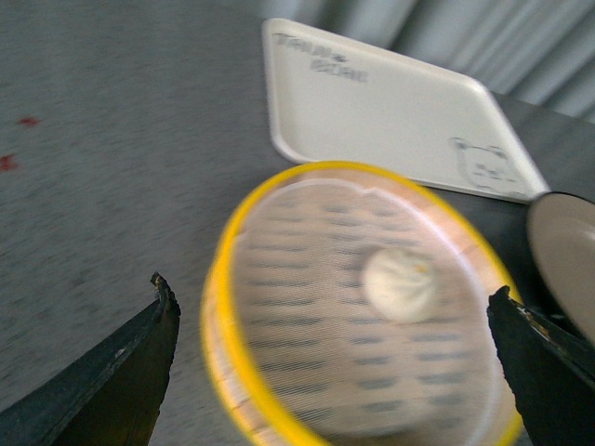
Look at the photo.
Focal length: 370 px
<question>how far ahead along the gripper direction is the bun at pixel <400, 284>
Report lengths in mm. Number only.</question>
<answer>126</answer>
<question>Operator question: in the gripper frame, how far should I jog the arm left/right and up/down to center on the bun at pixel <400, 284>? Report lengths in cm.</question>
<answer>6.3 right / 9.3 down</answer>
